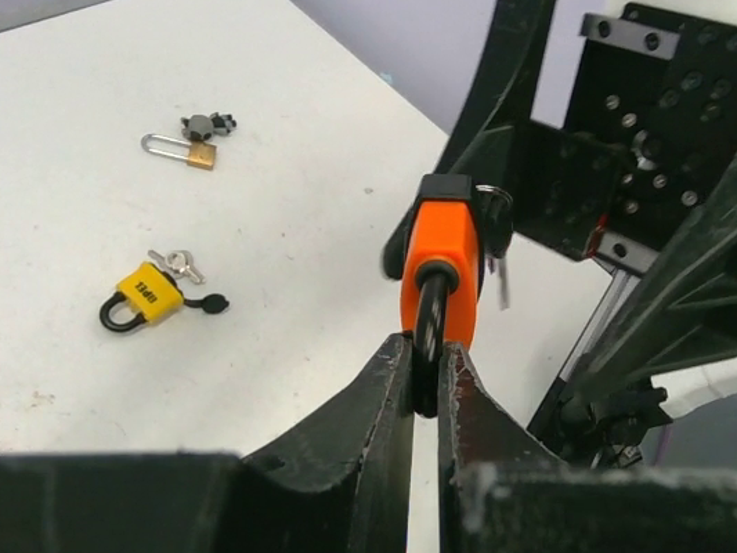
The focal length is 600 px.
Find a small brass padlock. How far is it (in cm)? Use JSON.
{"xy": [201, 151], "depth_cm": 64.7}
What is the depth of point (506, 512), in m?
0.03
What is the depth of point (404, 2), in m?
0.82
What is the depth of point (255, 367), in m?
0.56
